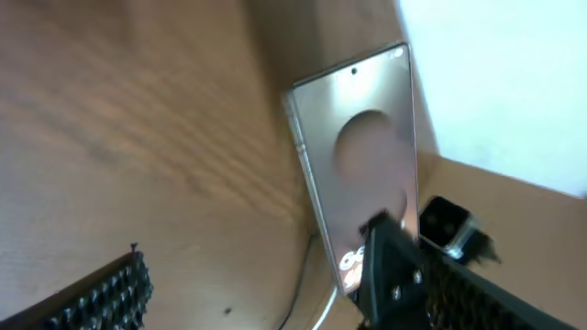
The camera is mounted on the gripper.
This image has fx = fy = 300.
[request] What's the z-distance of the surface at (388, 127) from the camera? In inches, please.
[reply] Approximately 6.8 inches.
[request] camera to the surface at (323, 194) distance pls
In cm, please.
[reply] Somewhere near 17.2 centimeters.
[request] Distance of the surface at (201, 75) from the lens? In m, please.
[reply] About 0.234 meters from the camera.
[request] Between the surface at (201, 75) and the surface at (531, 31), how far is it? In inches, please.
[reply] Around 16.6 inches.
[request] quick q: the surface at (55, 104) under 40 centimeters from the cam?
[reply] yes
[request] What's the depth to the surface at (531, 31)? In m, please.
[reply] 0.382 meters.
